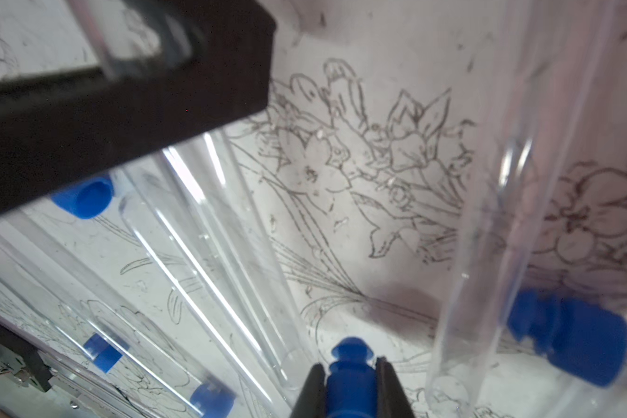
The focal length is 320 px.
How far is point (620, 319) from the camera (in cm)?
6.6
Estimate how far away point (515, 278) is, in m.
0.078
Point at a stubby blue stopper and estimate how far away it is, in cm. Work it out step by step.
Pixel: (581, 335)
Endpoints: (554, 365), (583, 300)
Apparent span = sqrt((583 - 554)^2 + (365 - 300)^2) = 71 px
Real span: about 1.5 cm
Depth = focal length * real span / apparent span = 320 * 1.5 / 71 = 6.8 cm
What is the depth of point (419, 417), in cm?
12.2
